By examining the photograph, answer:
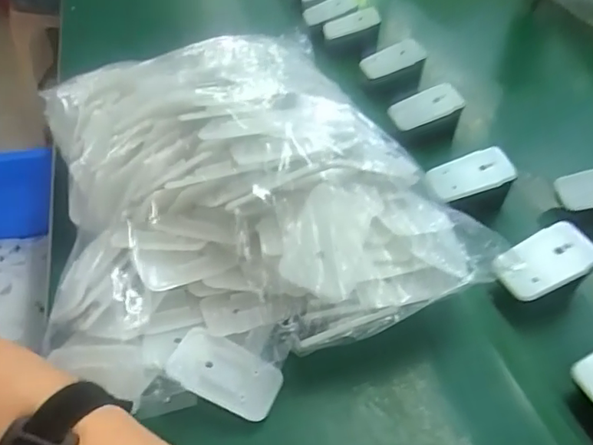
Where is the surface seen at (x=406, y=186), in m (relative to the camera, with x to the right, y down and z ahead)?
(0.078, -0.025, 0.387)

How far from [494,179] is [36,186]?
0.579 metres

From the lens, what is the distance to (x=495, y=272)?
35.6cm

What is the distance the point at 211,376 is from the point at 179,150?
0.509 feet

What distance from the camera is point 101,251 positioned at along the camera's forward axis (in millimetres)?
379

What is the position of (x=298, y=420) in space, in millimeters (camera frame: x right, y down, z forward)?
(1, 122, 337)

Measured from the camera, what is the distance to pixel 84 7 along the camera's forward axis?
1.265m

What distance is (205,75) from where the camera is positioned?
422 millimetres

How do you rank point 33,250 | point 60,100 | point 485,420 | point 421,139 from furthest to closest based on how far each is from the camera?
1. point 33,250
2. point 421,139
3. point 60,100
4. point 485,420

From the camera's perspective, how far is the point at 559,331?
0.388 metres

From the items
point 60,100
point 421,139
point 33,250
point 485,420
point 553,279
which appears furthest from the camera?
point 33,250

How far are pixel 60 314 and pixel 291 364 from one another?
6.25 inches

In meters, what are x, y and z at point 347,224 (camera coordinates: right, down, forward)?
(0.033, 0.001, 0.350)

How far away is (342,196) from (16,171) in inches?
20.80

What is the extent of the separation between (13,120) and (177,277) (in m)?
1.533

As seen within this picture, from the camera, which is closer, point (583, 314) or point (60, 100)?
point (583, 314)

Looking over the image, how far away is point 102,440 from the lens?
25.6 cm

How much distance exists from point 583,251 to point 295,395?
0.224 meters

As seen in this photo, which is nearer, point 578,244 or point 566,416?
point 566,416

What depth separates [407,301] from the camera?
344 mm

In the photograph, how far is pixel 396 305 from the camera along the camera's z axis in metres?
0.343

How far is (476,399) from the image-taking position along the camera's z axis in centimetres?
33.7
